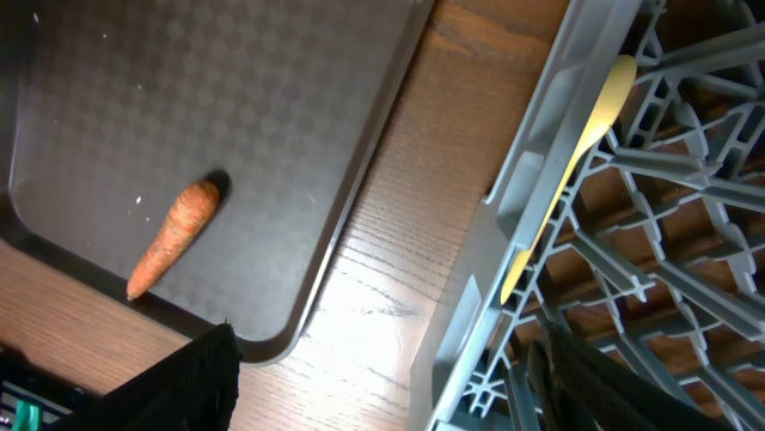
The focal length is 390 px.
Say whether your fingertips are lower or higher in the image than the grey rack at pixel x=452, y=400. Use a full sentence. In the image, the fingertips appear higher than the grey rack at pixel x=452, y=400.
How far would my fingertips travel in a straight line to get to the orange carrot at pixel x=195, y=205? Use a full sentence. Distance from the claw tips to the orange carrot is estimated at 224 millimetres.
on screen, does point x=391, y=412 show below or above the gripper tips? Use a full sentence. Point x=391, y=412 appears below the gripper tips in the frame.
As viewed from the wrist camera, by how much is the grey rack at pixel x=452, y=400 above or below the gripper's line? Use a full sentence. The vertical component of the grey rack at pixel x=452, y=400's offset from the gripper axis, in the wrist image, is 88 millimetres down.
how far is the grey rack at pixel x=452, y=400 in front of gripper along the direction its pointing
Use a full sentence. Ignoring sideways offset, the grey rack at pixel x=452, y=400 is ahead of the fingertips along the gripper's pointing direction by 60 millimetres.
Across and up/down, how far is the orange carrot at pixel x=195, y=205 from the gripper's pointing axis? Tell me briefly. The gripper should go 131 millimetres left and 37 millimetres down.
